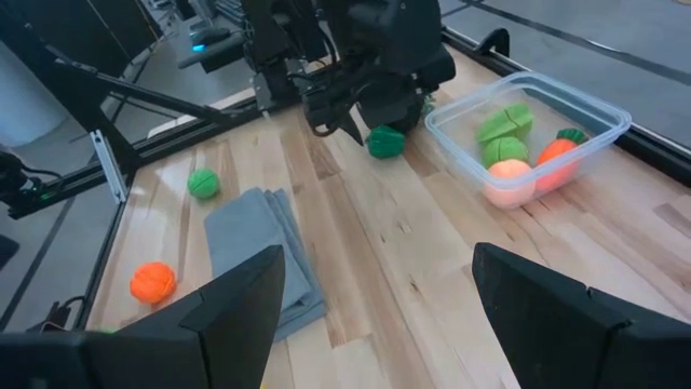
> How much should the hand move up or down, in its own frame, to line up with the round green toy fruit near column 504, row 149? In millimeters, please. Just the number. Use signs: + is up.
-40
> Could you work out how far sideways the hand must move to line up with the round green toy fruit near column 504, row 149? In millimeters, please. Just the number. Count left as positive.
-179
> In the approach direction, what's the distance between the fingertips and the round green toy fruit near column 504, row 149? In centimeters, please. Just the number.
32.0
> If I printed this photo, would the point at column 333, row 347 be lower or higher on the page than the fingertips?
lower
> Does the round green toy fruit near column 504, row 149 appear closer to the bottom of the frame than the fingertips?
no
